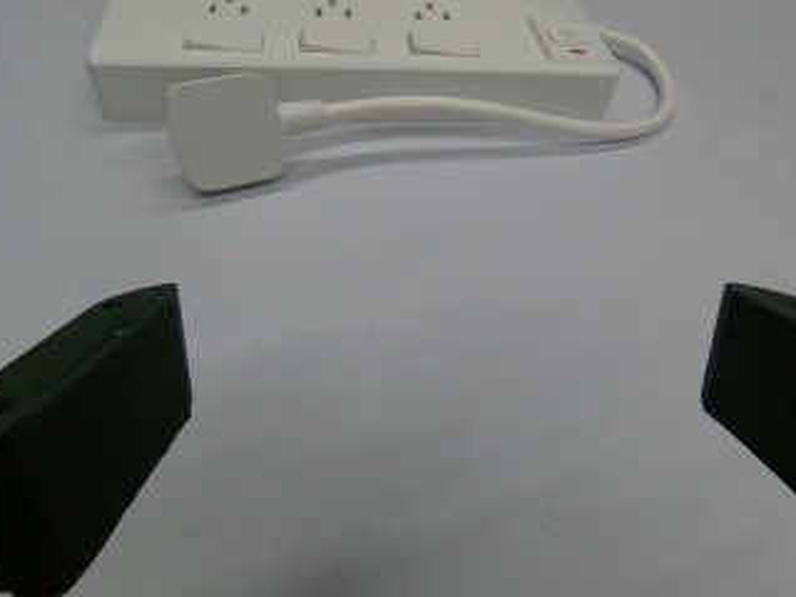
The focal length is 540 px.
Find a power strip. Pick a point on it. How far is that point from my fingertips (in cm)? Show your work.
Where the fingertips would meet: pixel (456, 334), depth ≈ 11.4 cm
Power strip: pixel (511, 53), depth ≈ 22.7 cm
Forward = object depth − fingertip depth = 22.7 − 11.4 = 11.3 cm
Right of the fingertips ≈ 3.3 cm
Down from the fingertips ≈ -11.1 cm
Total distance = √(forward² + right² + down²) = √(11.3² + 3.3² + (-11.1)²) = 16.2 cm
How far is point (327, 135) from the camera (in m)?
0.22
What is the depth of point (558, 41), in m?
0.23
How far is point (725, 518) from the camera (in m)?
0.14
